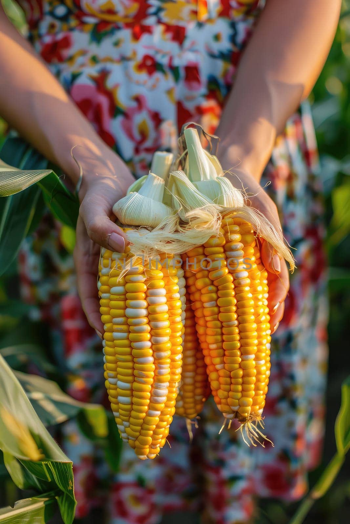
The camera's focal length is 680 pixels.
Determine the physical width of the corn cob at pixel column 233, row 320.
57mm
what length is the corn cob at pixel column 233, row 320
180mm
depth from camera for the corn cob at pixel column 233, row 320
536mm
